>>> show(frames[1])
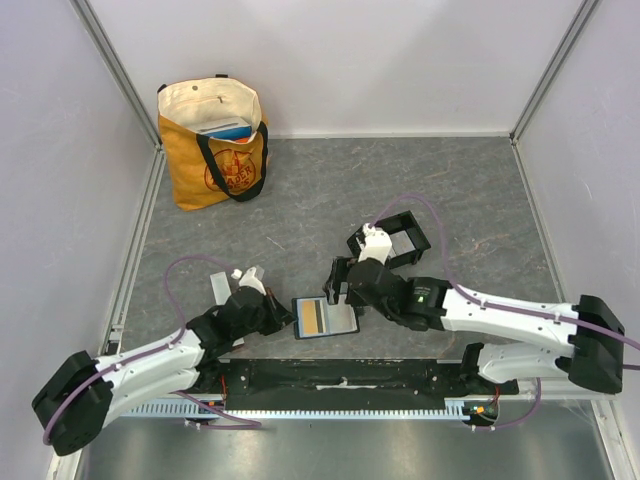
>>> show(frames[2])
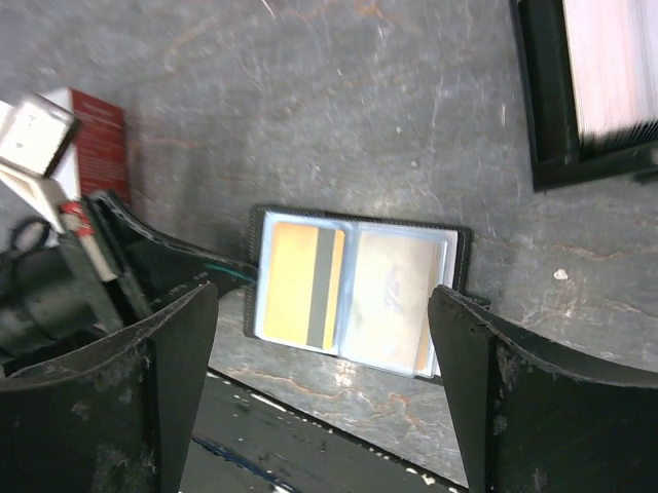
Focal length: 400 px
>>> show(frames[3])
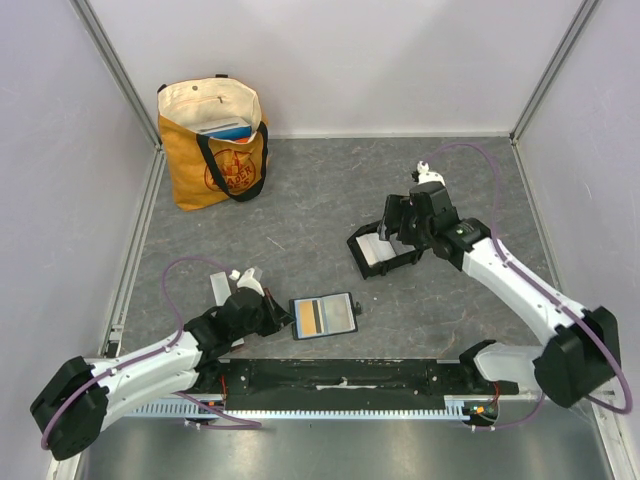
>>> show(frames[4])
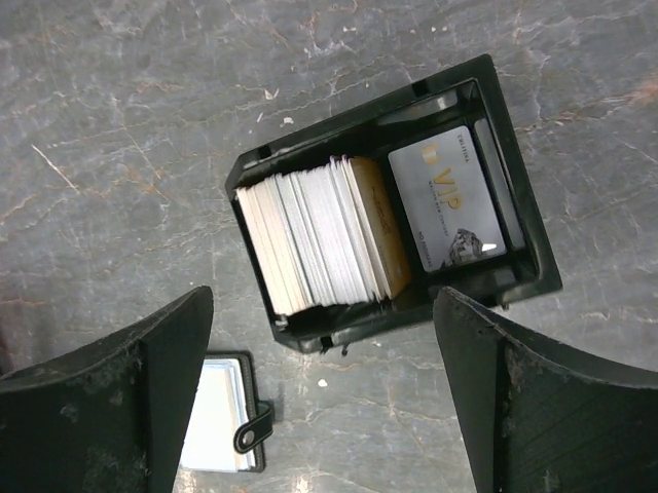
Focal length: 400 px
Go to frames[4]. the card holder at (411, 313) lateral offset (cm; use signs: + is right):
+5
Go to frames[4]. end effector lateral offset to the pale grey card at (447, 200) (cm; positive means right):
+8
